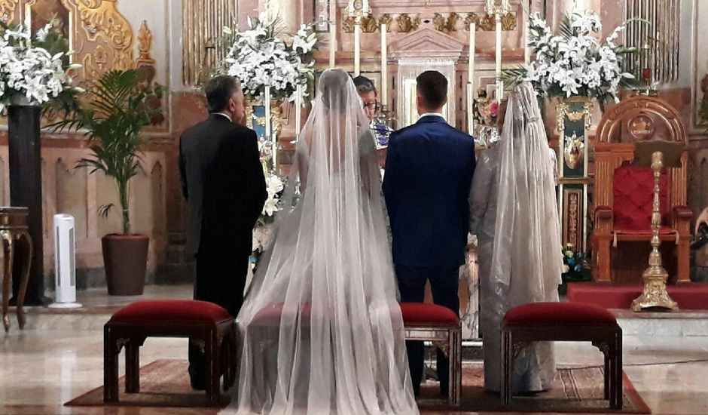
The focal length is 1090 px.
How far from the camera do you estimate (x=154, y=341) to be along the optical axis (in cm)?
861

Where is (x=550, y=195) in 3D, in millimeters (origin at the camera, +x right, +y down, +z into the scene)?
(1126, -71, 6230)

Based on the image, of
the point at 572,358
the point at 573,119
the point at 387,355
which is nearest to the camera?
the point at 387,355

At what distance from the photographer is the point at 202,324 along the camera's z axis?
19.2 feet

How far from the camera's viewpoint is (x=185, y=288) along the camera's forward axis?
35.8 feet

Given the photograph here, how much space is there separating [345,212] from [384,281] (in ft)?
1.36

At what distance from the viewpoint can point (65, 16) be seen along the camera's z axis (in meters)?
10.9

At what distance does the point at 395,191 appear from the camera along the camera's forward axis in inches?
234

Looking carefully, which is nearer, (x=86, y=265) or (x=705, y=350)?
(x=705, y=350)

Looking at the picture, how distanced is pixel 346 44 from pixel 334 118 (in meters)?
5.94

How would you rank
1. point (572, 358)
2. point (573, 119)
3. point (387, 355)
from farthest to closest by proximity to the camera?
point (573, 119)
point (572, 358)
point (387, 355)

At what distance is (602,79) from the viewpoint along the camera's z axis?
10.0 meters

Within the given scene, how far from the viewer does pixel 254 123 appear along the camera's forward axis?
10.9 metres

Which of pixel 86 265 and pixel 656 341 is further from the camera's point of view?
pixel 86 265

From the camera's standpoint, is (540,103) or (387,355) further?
(540,103)

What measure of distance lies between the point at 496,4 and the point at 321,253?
621 centimetres

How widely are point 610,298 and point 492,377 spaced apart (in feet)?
9.96

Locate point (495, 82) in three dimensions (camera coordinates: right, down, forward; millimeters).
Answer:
(1436, -1268, 11078)

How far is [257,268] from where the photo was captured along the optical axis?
6016mm

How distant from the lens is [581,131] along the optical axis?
10.4 m

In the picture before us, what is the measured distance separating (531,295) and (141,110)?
604 cm

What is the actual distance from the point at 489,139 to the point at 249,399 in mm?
3946

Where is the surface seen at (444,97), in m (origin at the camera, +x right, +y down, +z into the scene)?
(0.49, -0.59, 5.91)
